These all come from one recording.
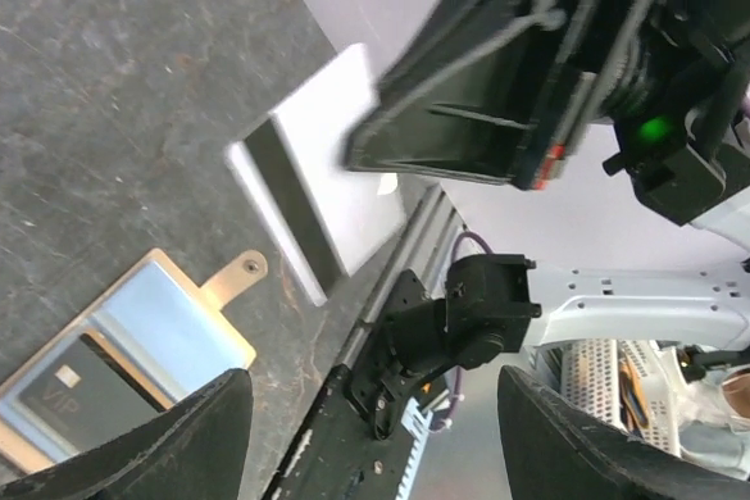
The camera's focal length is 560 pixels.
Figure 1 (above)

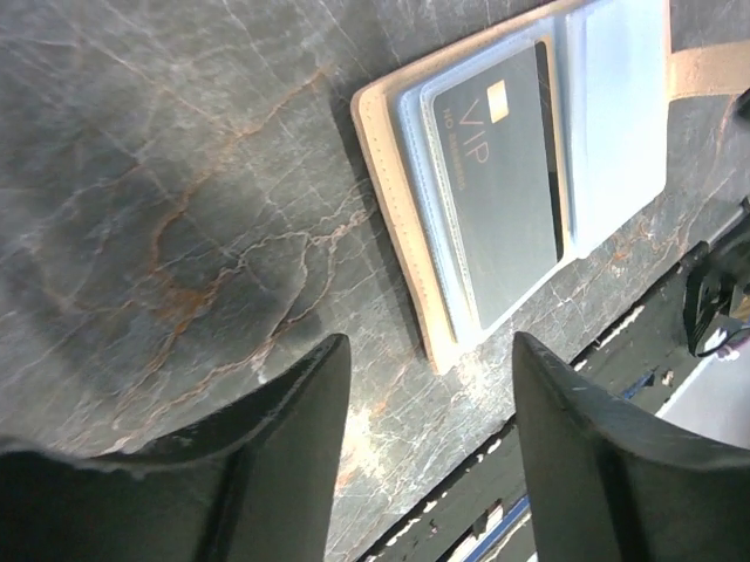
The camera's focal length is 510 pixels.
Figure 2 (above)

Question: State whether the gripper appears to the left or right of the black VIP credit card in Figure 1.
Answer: right

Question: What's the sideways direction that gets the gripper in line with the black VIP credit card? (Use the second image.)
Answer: right

